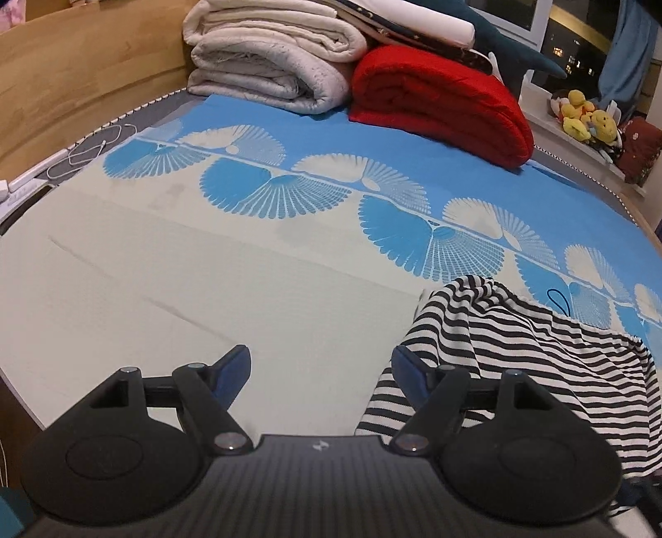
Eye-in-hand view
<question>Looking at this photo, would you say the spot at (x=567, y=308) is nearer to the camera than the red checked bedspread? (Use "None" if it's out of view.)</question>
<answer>None</answer>
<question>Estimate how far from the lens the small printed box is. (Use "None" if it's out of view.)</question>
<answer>None</answer>
